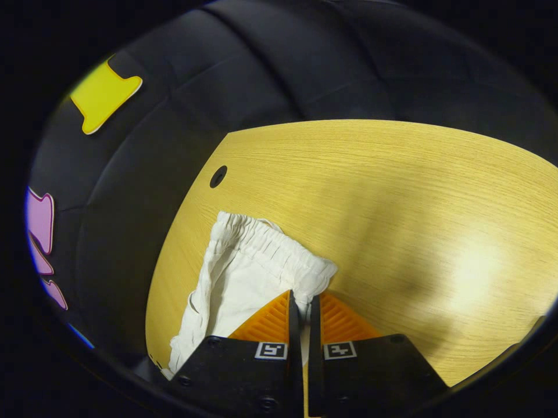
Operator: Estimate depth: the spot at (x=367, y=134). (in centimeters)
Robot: It's about 17.6 cm away.
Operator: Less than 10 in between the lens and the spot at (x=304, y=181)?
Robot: yes
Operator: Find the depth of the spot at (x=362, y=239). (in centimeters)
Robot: Roughly 13.3 cm from the viewpoint.
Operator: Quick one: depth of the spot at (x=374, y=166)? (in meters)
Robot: Its depth is about 0.155 m.
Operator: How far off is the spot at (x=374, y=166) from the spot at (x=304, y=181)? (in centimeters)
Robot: About 7.7 cm, straight-line.
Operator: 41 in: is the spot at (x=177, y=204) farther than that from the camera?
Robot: no
